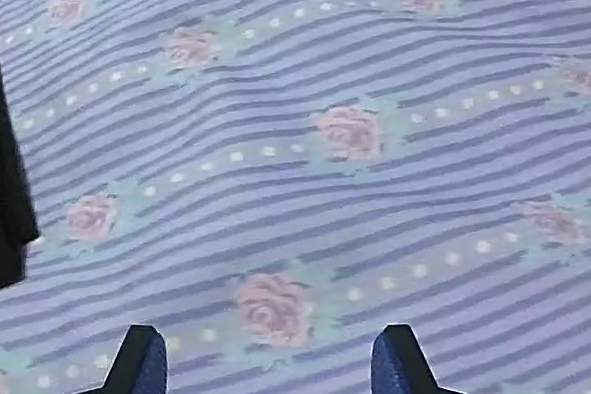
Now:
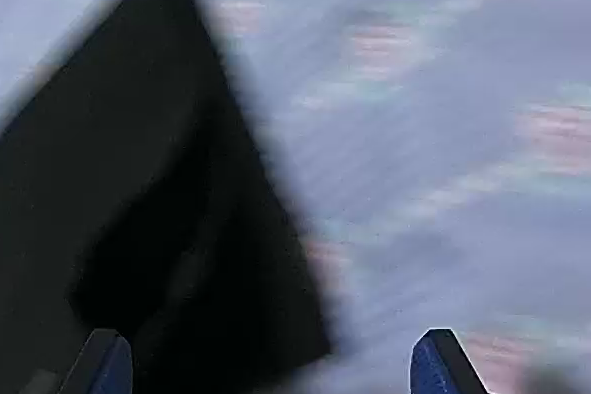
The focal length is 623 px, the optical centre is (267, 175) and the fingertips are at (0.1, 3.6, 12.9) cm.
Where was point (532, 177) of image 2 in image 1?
[313, 156]
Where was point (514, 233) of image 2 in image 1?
[290, 196]
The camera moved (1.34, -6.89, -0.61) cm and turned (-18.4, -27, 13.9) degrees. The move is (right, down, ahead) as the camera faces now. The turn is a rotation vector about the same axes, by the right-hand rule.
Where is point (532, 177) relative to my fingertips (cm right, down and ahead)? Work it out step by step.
Same point in image 1: (313, 156)
Lens distortion: significant, but it mostly cancels in the depth
With the camera's turn undone = (313, 156) rotated by (18.4, 27, -13.9) degrees = (624, -133)
Disparity in y = -133 − 177 = -310 px
Pixels from centre = -133 − 175 = -308 px
Depth = (focal length × move down − pixels from centre × move ahead) ÷ disparity = (623 × (-6.89) − (-308) × (-0.61)) ÷ (-310) = (-4292.47 − 187.88) ÷ (-310) = -4480.35 ÷ (-310) = 14.5 cm
Right of the camera ≈ 6.6 cm
Down from the camera ≈ 0.0 cm
From the fingertips = (right, down, depth) − fingertips = (6.6, 0.0, 14.5) − (0.1, 3.6, 12.9) = (6.5, -3.6, 1.6) cm
Between the fingers? no
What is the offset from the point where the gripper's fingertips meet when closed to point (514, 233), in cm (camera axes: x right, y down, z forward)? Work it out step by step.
Same point in image 1: (290, 196)
Lens distortion: significant, but it mostly cancels in the depth
With the camera's turn undone = (290, 196) rotated by (18.4, 27, -13.9) degrees = (600, -72)
Disparity in y = -72 − 233 = -305 px
Pixels from centre = -72 − 175 = -247 px
Depth = (focal length × move down − pixels from centre × move ahead) ÷ disparity = (623 × (-6.89) − (-247) × (-0.61)) ÷ (-305) = (-4292.47 − 150.67) ÷ (-305) = -4443.14 ÷ (-305) = 14.6 cm
Right of the camera ≈ 6.1 cm
Down from the camera ≈ 1.4 cm
From the fingertips = (right, down, depth) − fingertips = (6.1, 1.4, 14.6) − (0.1, 3.6, 12.9) = (6.0, -2.2, 1.7) cm
Between the fingers? no
